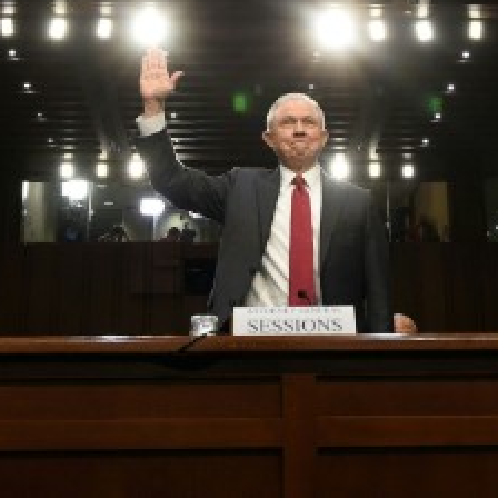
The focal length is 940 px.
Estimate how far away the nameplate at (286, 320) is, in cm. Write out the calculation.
Endpoints: (231, 321), (356, 319)
Actual span ≈ 24.6 cm
Span in pixels = √((356 - 231)² + (321 - 319)²) = 125 px
Depth = focal length × actual span / span in pixels = 940 × 24.6 / 125 = 185.0 cm
